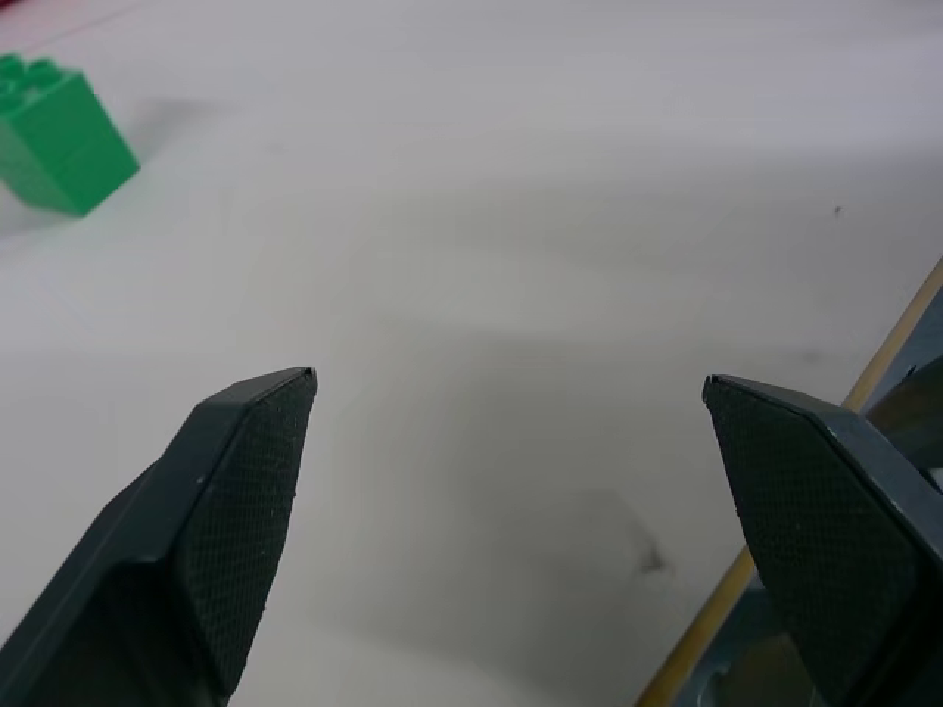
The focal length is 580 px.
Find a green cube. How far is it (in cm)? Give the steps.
Pixel: (55, 139)
Edges: (69, 69), (69, 215)
Size in the image = 215 - 69 = 146 px
Actual size ~ 5.4 cm
Distance = focal length * actual size / size in the image = 580 * 5.4 / 146 = 21.5 cm
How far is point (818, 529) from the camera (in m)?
0.071
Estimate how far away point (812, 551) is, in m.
0.071
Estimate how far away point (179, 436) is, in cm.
7.0
